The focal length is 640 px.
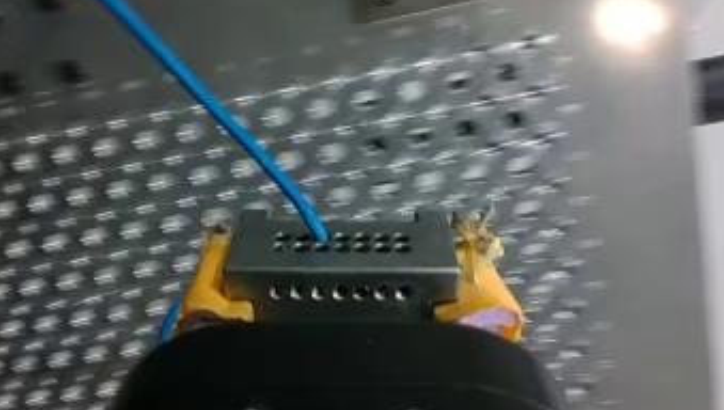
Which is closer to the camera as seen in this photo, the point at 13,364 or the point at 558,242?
the point at 558,242

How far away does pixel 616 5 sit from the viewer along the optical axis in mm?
262

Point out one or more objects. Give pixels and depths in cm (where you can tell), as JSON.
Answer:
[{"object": "connector", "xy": [338, 265], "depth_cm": 11.9}, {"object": "blue cable", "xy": [186, 84]}]

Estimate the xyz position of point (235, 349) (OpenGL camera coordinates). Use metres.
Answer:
(-0.016, -0.019, -0.083)

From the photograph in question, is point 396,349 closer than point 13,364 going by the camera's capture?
Yes

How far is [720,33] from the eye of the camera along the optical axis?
0.296 m

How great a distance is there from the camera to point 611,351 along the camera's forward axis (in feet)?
0.985

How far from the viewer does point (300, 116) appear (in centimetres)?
28.0

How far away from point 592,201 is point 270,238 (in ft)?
0.644

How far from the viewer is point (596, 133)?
0.275 m

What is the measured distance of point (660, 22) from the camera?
10.33 inches

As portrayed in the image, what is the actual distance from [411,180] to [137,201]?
12.7 centimetres

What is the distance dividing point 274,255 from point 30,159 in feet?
0.723

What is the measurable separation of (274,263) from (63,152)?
21.2 centimetres

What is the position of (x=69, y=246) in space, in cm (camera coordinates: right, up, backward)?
(-14.1, -2.0, -30.3)

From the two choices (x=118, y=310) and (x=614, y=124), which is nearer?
(x=614, y=124)

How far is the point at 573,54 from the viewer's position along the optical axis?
0.267m

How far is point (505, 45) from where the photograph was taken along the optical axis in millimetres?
267
